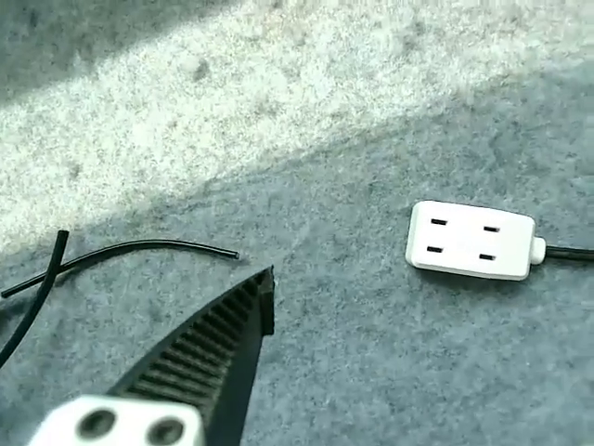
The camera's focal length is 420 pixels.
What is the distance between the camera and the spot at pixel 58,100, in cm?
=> 22.0
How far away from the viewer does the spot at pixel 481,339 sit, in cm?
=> 18.3
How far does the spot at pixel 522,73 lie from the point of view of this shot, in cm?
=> 18.4
